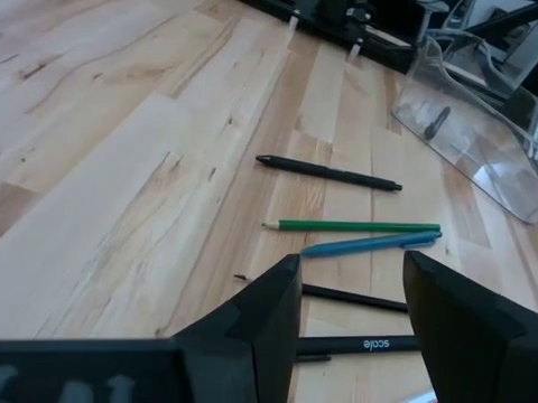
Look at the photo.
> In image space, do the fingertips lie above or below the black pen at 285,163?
The fingertips appear below the black pen at 285,163 in the 2D image.
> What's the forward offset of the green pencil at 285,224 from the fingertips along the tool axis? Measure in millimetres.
Approx. 155 millimetres.
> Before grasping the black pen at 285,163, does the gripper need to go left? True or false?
True
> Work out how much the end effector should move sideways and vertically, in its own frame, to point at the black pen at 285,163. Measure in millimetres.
The alignment correction needed for the black pen at 285,163 in the gripper frame is 39 millimetres left and 20 millimetres down.
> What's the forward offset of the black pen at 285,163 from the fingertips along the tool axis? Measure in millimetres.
218 millimetres or so.
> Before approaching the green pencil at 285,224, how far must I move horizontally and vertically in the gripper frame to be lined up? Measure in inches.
The alignment correction needed for the green pencil at 285,224 in the tool frame is 1.4 inches left and 2.0 inches down.
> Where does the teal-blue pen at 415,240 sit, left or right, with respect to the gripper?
Right!
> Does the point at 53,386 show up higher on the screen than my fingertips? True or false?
False.
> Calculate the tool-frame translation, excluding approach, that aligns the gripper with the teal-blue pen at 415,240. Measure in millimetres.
To center the teal-blue pen at 415,240 on the tool axis, the gripper moves 75 millimetres right and 82 millimetres down.
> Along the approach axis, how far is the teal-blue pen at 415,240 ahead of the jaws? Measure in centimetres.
19.3 centimetres along the approach axis.
